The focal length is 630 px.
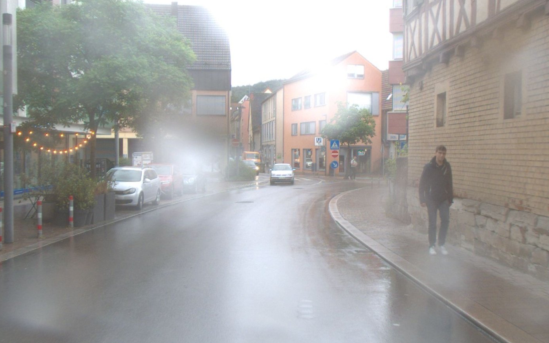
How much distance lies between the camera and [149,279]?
28.3 ft

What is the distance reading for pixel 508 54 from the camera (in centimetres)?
969

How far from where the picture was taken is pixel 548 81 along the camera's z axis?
842 centimetres

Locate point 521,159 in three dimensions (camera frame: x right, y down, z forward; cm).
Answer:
(360, -16, 926)

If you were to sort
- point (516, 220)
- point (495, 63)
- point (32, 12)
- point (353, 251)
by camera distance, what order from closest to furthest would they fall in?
point (516, 220) → point (495, 63) → point (353, 251) → point (32, 12)

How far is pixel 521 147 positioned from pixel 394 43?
30.2 meters

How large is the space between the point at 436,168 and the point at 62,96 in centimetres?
1141

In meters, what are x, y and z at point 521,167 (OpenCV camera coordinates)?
(3.61, -0.06, 9.28)

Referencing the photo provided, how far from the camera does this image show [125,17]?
58.0ft

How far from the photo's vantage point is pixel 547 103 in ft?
27.9

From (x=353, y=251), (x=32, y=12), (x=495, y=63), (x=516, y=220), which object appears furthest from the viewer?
(x=32, y=12)

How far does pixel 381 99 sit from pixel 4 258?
62.2m

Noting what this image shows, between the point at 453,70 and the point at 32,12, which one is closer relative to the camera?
the point at 453,70

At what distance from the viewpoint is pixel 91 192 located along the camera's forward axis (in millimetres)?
16915

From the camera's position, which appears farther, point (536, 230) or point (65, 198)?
point (65, 198)

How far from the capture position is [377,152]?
222 feet

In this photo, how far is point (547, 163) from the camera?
8459mm

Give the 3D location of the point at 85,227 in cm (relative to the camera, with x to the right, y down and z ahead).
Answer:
(-499, 140, 1677)

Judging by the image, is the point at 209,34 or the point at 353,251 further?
the point at 209,34

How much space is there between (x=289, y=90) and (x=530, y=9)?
68967 mm

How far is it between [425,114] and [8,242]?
9325 millimetres

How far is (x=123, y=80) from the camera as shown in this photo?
16273 millimetres

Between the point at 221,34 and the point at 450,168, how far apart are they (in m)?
45.9
